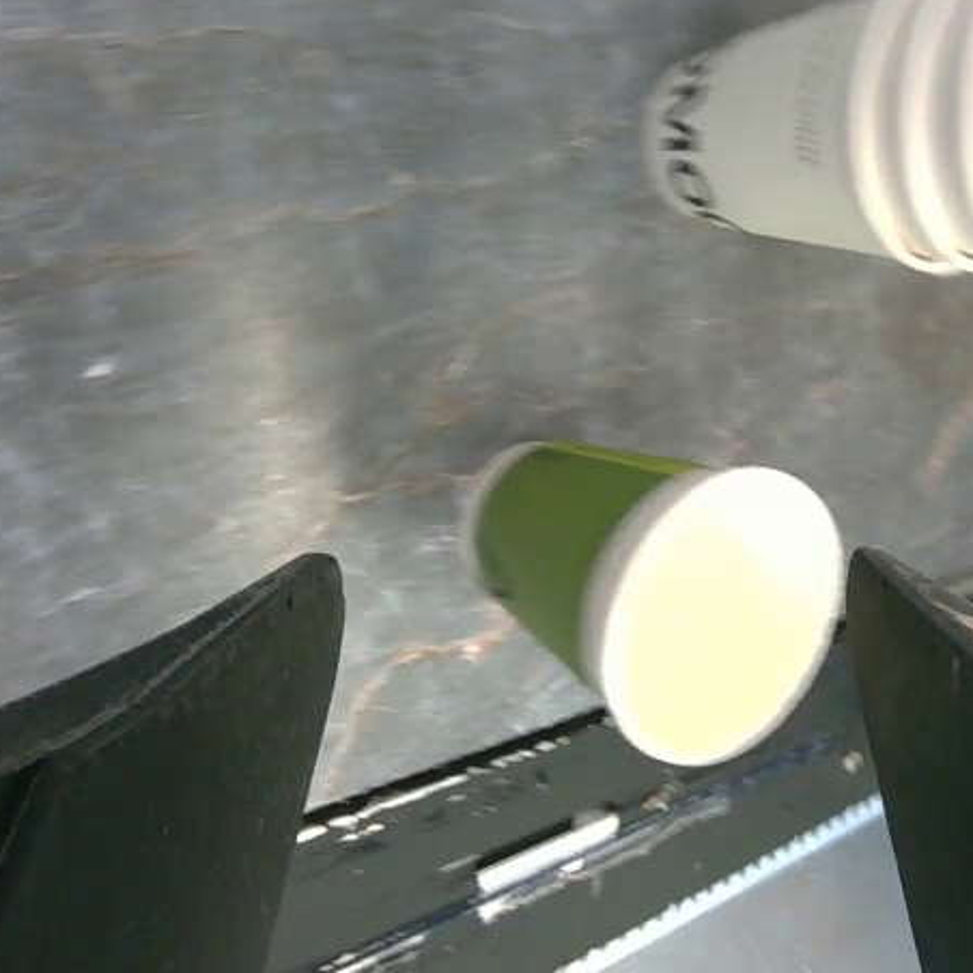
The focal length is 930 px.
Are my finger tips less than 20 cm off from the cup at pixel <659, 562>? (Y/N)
Y

